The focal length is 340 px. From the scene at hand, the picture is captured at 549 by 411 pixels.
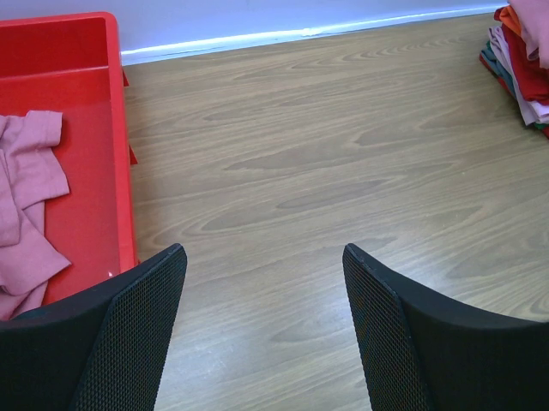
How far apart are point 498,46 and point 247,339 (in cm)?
59.5

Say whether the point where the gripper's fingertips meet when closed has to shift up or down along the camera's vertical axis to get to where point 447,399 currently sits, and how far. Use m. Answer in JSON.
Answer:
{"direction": "down", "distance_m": 0.018}

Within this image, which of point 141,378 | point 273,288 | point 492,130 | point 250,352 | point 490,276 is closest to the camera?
point 141,378

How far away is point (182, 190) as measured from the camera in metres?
0.425

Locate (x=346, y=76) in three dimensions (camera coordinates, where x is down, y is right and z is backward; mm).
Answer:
(-217, 114, -545)

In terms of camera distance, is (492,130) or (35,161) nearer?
(35,161)

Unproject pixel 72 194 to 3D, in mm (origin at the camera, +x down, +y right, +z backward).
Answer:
(-18, -250, -407)

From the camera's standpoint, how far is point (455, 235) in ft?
1.380

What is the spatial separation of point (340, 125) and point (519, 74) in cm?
27.8

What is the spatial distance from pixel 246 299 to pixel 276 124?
254 millimetres

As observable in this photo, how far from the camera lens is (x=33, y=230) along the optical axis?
366 mm

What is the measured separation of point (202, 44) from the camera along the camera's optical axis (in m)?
0.560

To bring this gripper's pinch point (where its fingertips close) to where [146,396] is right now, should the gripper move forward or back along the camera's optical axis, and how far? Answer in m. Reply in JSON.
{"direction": "back", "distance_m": 0.043}

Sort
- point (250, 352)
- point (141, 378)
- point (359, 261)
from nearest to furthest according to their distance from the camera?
point (141, 378)
point (359, 261)
point (250, 352)

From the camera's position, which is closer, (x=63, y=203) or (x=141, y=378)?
(x=141, y=378)

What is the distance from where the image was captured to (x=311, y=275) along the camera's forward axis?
384 millimetres

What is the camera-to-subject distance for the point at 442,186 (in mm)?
454

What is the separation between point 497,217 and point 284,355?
32.8 centimetres

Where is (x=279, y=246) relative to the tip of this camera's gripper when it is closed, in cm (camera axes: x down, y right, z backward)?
(2.5, 0.9, -24.9)

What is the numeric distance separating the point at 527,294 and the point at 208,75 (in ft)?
1.723

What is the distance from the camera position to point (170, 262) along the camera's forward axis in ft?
0.427

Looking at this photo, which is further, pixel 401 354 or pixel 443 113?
pixel 443 113

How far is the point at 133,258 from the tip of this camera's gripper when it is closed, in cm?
19.3

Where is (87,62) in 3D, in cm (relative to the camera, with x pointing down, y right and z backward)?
(-22.2, -28.5, -49.8)

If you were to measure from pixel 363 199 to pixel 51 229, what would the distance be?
379mm

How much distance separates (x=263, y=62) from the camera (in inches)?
21.56

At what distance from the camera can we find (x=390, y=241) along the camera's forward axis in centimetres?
41.1
